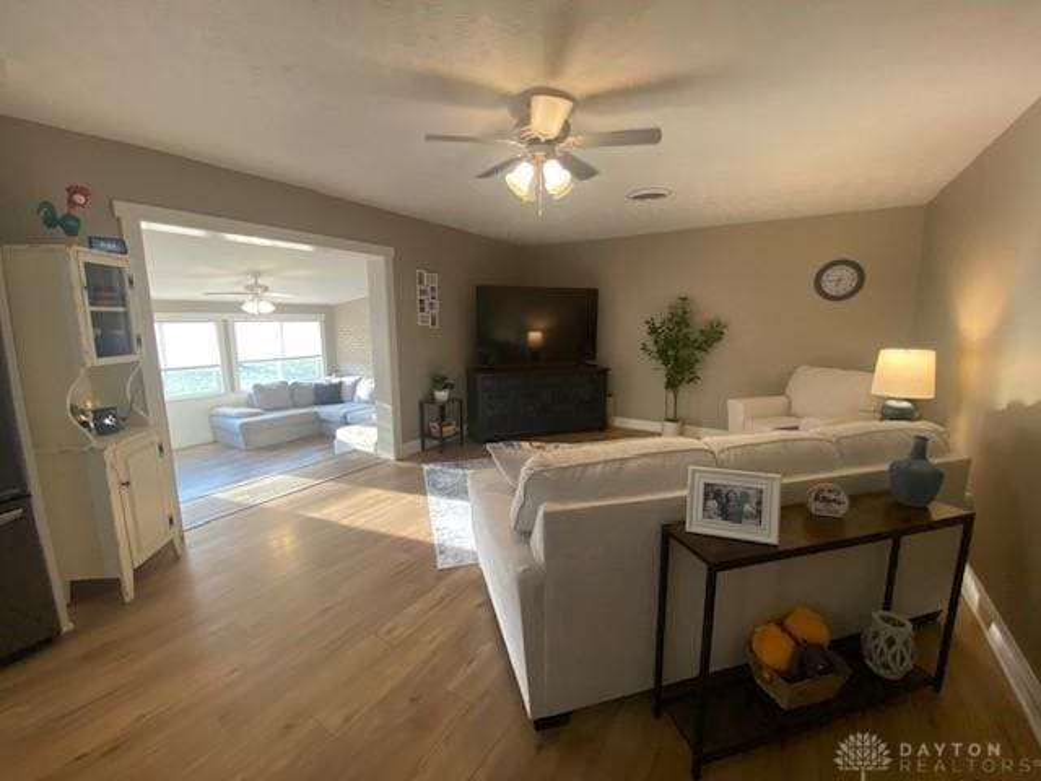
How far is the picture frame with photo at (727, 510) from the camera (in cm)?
135.4
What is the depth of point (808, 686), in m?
1.454
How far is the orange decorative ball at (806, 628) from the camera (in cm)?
154.9
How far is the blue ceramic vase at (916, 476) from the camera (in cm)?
153.9
